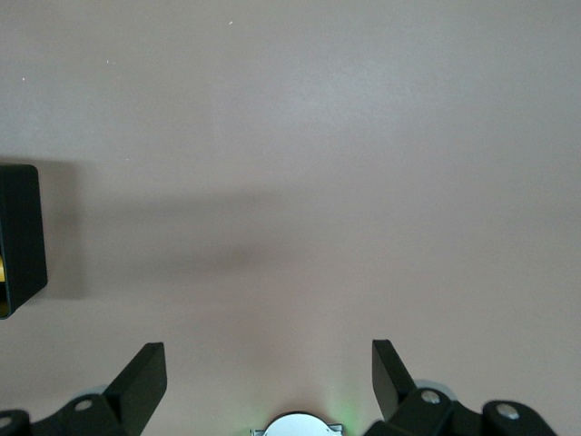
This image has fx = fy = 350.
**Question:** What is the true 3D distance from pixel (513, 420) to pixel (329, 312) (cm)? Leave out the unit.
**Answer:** 58.2

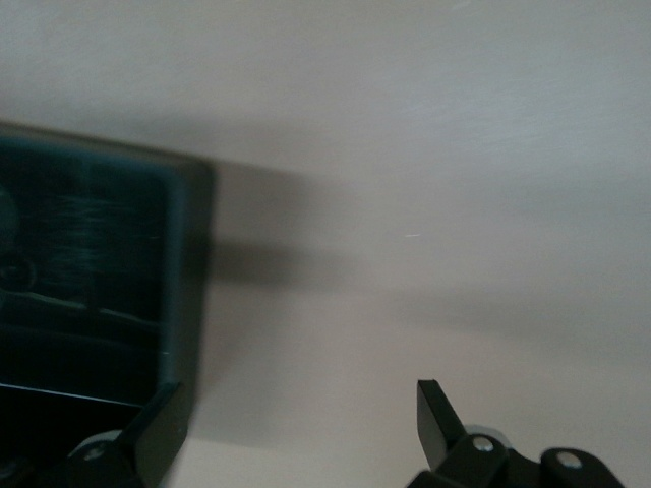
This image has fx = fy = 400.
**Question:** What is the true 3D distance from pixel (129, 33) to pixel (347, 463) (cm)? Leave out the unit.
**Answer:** 39.0

